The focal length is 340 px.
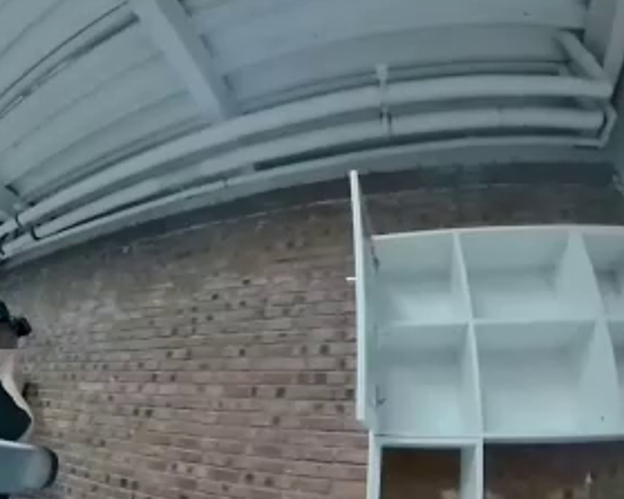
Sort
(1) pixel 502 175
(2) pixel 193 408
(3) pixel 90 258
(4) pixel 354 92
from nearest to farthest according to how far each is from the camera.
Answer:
(2) pixel 193 408 → (4) pixel 354 92 → (1) pixel 502 175 → (3) pixel 90 258

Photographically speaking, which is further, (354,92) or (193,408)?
(354,92)

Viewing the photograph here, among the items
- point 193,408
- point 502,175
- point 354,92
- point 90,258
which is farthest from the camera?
point 90,258

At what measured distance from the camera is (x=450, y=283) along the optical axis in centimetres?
125.2

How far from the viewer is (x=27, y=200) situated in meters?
2.250

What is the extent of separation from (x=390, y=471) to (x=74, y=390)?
1686 millimetres

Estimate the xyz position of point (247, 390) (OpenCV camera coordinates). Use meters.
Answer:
(-0.257, 0.570, 1.281)

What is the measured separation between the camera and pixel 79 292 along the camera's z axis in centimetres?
188.6

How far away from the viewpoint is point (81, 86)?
1.642 metres

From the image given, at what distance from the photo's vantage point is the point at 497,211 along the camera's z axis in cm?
152.9

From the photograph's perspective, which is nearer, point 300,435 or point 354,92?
point 300,435

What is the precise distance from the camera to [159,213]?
80.48 inches

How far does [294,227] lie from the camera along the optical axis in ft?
5.651

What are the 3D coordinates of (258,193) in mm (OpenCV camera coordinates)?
(-289, -315, 1928)

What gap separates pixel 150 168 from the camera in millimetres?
2009

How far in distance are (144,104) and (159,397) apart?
1.601m

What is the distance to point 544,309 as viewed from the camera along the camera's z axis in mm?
1177

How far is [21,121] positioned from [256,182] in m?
1.546

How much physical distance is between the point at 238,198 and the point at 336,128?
68.1 centimetres

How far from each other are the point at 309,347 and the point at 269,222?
2.371ft

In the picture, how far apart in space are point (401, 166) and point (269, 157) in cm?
65.2

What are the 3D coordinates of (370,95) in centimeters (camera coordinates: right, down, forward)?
(24.4, -63.1, 144.0)

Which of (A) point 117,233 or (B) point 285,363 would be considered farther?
(A) point 117,233
